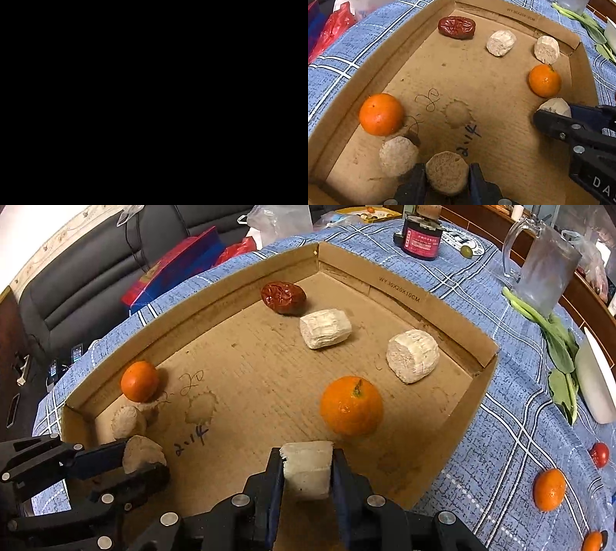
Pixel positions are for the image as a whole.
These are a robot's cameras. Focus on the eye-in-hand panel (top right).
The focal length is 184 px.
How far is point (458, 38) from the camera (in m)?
0.20
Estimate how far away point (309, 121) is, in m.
0.13
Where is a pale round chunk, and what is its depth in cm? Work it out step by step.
Pixel: (447, 176)
Opposite edges: (443, 195), (449, 151)
Span in pixels = √((449 - 443)² + (195 - 151)²) = 44 px
Physical span ≈ 2.8 cm
Depth = focal length × physical span / span in pixels = 184 × 2.8 / 44 = 11.7 cm
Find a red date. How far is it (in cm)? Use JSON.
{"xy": [456, 27], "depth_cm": 18.9}
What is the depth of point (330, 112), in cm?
10.9
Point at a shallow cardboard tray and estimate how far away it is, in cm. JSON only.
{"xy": [511, 10], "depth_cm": 21.5}
